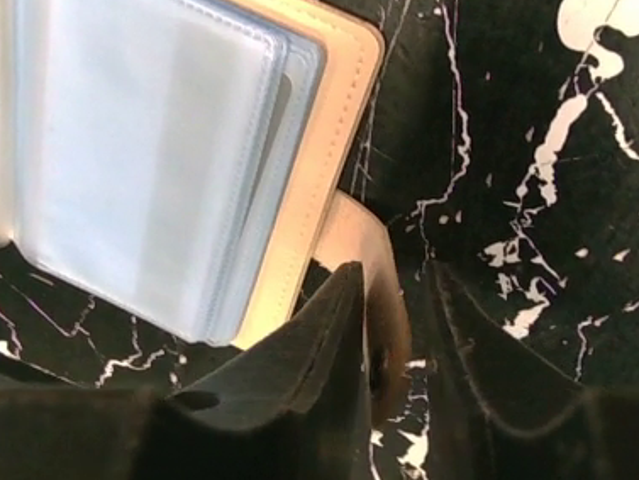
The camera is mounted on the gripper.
**Question:** distance camera the point at (633, 46)
**Answer:** 11.4 centimeters

**Question:** Find the distance between the point at (243, 17) and the point at (151, 4).
**Answer:** 2.0 centimeters

**Question:** For this photo, is the point at (151, 4) or the point at (251, 275) closer to the camera?
**Answer:** the point at (151, 4)

